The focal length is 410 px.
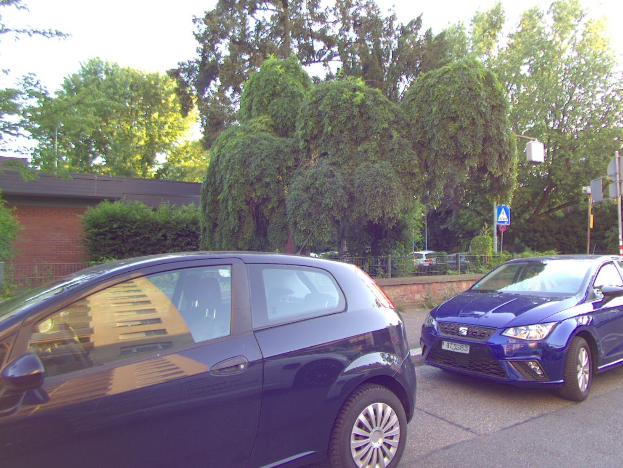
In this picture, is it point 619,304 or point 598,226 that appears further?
point 598,226

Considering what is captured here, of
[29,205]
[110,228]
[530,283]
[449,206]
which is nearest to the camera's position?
[530,283]

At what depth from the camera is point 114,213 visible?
13.3 meters

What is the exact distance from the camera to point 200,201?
35.5ft

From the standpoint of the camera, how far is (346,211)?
9339mm

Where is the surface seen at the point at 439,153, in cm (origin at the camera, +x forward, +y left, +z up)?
(916, -285, 171)

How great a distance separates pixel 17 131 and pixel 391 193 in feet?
27.5

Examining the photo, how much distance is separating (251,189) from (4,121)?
5745 millimetres

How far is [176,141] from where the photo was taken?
51781 mm

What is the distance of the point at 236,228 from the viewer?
33.4ft

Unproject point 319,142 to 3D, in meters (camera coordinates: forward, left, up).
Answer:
(9.60, -0.20, 2.03)

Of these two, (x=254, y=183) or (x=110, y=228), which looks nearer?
(x=254, y=183)

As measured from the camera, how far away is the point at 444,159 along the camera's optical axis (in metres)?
9.21

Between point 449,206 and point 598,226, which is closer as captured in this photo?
point 598,226

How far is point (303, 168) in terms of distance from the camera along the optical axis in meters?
9.96

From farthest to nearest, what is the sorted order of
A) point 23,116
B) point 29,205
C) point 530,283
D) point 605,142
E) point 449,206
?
1. point 449,206
2. point 605,142
3. point 29,205
4. point 23,116
5. point 530,283

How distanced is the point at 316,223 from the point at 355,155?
1.75 meters

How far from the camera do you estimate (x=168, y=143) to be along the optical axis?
44.8 meters

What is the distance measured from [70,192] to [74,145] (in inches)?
1656

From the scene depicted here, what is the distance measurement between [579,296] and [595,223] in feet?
92.4

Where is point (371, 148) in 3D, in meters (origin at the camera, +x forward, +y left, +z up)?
(9.28, -1.34, 1.83)

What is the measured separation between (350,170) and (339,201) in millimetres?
822

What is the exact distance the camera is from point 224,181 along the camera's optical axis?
9879 mm
